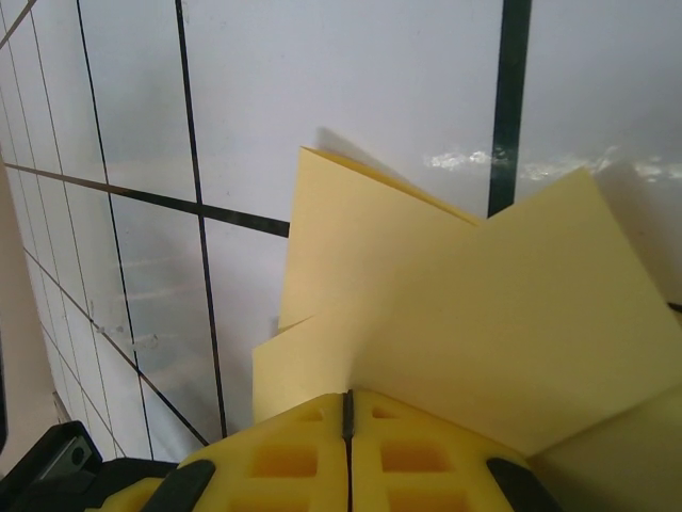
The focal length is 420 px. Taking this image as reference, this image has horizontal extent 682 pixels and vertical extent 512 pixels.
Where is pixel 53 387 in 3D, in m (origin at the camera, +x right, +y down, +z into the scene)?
(-0.416, 0.184, 0.603)

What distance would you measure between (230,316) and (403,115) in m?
0.088

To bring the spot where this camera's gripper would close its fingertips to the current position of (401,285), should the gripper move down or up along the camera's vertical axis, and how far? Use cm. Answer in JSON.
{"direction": "up", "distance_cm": 3.0}

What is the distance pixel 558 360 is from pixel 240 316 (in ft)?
0.306

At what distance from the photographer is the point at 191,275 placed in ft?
0.493

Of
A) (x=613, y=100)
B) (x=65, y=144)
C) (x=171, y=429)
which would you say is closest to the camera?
(x=613, y=100)

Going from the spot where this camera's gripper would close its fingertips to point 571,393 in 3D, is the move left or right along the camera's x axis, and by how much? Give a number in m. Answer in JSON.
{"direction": "right", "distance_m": 0.030}

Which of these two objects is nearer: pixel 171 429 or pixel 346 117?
pixel 346 117

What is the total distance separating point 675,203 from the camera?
0.047 m

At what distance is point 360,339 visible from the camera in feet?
0.283

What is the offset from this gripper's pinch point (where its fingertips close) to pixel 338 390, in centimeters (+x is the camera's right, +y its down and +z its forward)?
(-0.3, -0.5, 0.2)

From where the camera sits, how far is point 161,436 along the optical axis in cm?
22.3

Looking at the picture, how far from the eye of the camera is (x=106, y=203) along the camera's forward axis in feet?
0.698

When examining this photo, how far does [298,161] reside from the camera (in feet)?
0.298

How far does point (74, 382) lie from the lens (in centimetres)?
42.7

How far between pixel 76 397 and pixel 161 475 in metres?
0.393

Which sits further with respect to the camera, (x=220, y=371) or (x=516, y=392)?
(x=220, y=371)

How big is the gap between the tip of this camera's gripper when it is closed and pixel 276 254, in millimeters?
43

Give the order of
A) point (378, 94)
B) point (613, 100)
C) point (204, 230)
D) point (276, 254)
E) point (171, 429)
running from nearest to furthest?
point (613, 100), point (378, 94), point (276, 254), point (204, 230), point (171, 429)

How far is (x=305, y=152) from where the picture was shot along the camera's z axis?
0.291ft

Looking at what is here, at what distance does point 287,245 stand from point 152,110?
8.4 cm

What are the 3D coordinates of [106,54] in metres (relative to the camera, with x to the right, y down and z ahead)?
(-0.095, -0.084, 0.169)

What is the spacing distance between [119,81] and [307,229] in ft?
0.411

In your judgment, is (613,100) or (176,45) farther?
(176,45)

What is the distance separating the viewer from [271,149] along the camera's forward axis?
10.0 centimetres

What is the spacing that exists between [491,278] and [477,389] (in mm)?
19

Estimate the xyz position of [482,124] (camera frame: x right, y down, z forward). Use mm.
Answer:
(21, -20, 61)
